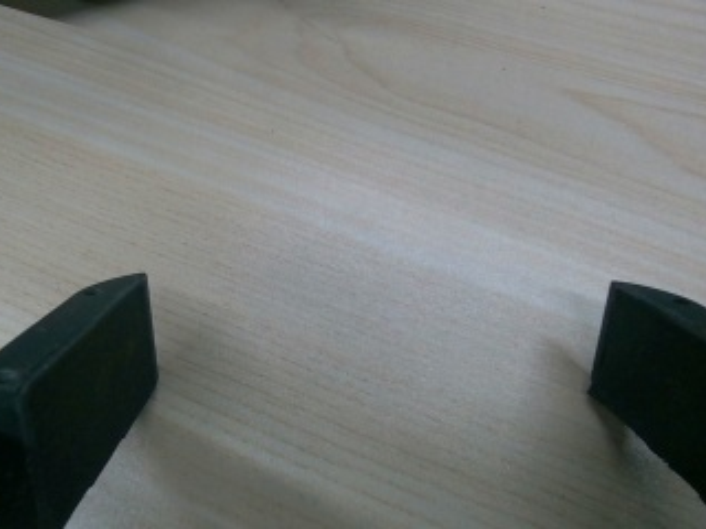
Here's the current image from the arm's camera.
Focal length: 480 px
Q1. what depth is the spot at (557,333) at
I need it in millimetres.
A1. 69 mm

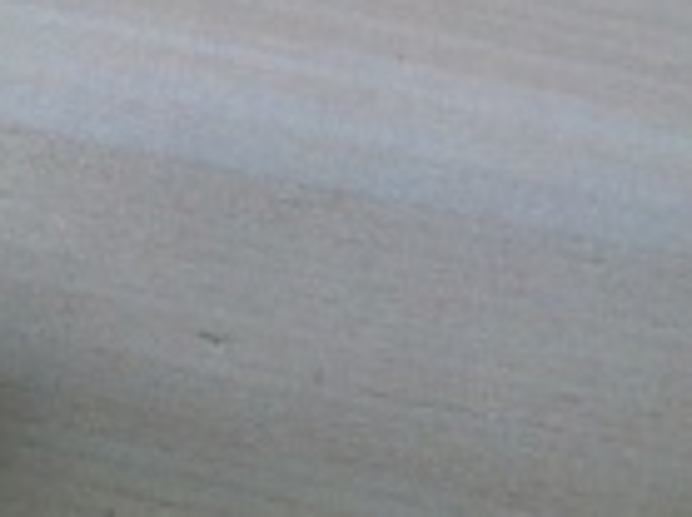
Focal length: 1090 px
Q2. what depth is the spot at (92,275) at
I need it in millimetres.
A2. 70 mm

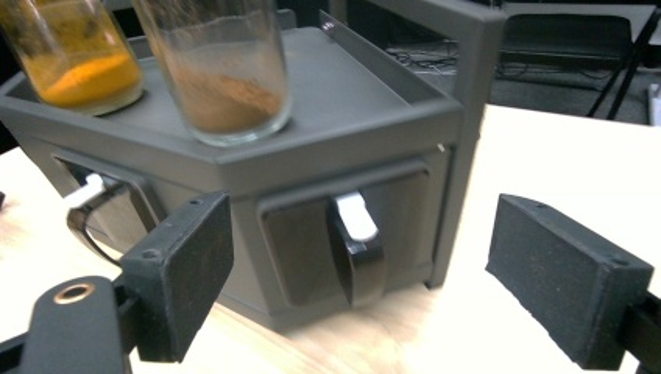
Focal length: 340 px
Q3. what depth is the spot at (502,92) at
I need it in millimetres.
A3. 1773 mm

